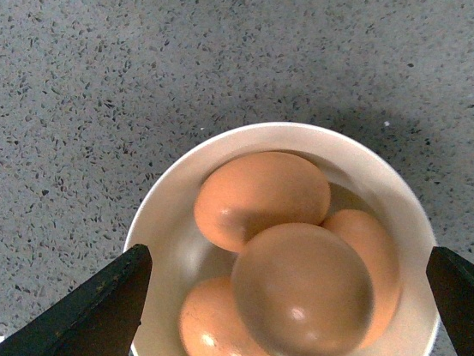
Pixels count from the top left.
<question>How far do the fingertips need to slide left or right to match up with the white bowl seen at (367, 184)?</question>
<answer>right: 3.7 cm</answer>
<question>What's the remaining forward stroke to the white bowl seen at (367, 184)?</question>
<answer>4.2 cm</answer>
